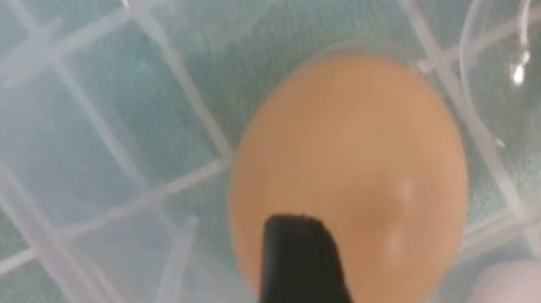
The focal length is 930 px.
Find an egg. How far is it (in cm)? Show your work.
Pixel: (353, 146)
Endpoints: (241, 144), (464, 223)
Apparent size = √((464 - 241)² + (223 - 144)²) = 237 px
True size ≈ 4.1 cm
Depth = focal length · true size / apparent size = 930 · 4.1 / 237 = 16.1 cm
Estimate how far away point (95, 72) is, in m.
0.20
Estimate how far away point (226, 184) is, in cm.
20.1
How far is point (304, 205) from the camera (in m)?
0.16
